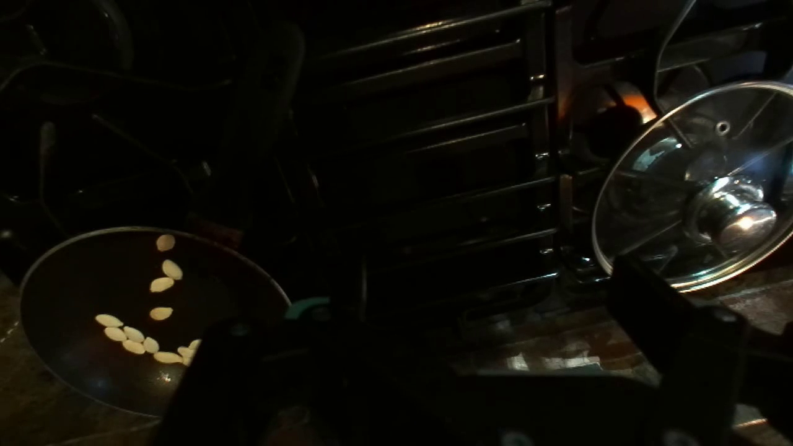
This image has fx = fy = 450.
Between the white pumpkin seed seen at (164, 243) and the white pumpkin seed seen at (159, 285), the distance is 4.5 cm.
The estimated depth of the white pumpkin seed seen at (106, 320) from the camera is 38.1 cm.
